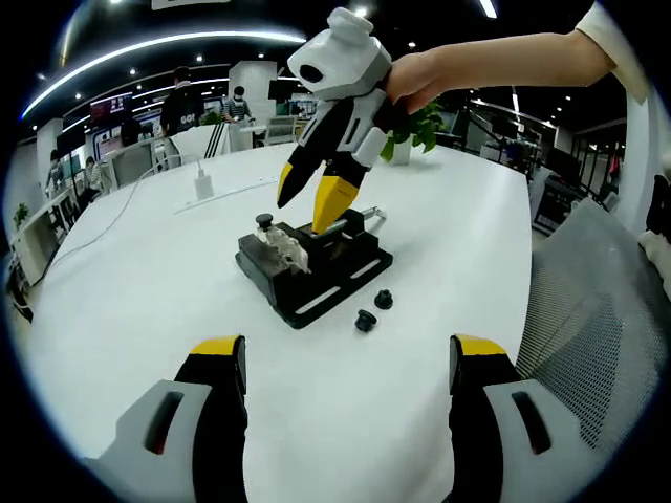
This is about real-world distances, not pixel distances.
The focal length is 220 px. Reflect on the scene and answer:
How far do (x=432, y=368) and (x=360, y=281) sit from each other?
11.8 centimetres

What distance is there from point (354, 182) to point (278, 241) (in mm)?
92

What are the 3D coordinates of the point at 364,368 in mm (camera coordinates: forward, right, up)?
(155, 16, -97)

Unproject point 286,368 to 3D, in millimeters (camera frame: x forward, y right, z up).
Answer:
(150, -45, -97)

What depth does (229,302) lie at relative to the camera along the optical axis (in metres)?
0.20

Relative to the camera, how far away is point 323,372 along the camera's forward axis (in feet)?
0.49

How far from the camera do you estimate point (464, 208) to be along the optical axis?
45.7 cm

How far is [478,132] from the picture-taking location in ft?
13.27

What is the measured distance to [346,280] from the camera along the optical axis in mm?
234

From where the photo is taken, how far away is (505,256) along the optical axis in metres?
0.30

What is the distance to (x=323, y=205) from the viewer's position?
184 millimetres

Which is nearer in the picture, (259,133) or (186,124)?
(186,124)

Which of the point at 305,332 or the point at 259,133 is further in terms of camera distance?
the point at 259,133

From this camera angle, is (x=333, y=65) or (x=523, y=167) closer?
(x=333, y=65)

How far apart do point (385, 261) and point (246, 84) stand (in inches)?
234.57

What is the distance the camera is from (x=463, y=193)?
1.816ft

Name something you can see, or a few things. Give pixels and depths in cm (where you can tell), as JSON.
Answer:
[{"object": "loose stoppers", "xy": [364, 320], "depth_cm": 18.3}, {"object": "mesh chair", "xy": [587, 326]}]
